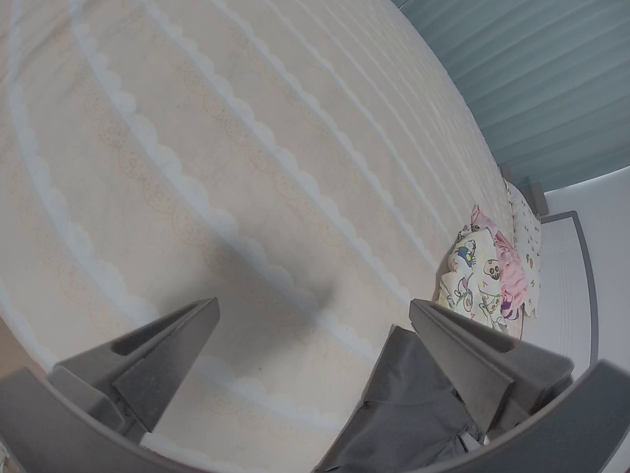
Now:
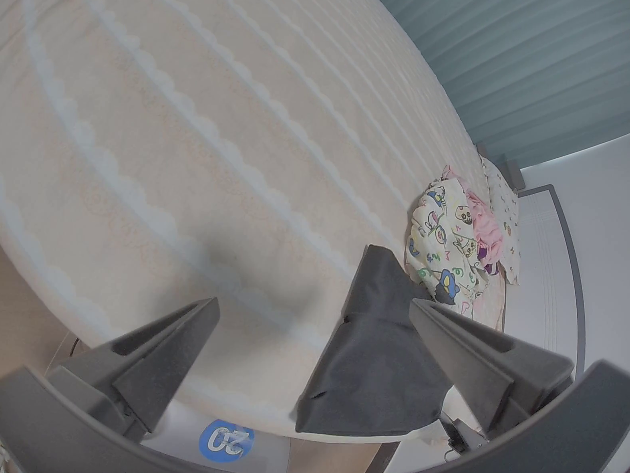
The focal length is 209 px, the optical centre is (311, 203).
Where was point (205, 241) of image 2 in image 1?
[228, 357]
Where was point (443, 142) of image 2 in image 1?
[472, 177]
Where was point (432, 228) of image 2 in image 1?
[461, 296]
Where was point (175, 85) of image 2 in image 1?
[181, 166]
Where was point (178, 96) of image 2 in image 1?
[186, 182]
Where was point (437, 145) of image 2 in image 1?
[467, 183]
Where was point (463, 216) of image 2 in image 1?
[492, 271]
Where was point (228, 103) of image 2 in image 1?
[248, 185]
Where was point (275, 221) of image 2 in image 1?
[301, 324]
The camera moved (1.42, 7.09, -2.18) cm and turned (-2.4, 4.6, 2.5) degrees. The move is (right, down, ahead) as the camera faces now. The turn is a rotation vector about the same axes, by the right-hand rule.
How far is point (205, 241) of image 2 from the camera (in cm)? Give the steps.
Match in image 1: (228, 357)
Lens distortion: too large to triangulate
Estimated depth ≈ 13.1 cm
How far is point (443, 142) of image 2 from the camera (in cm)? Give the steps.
Match in image 1: (472, 177)
Lens distortion: too large to triangulate
Estimated depth ≈ 56.1 cm
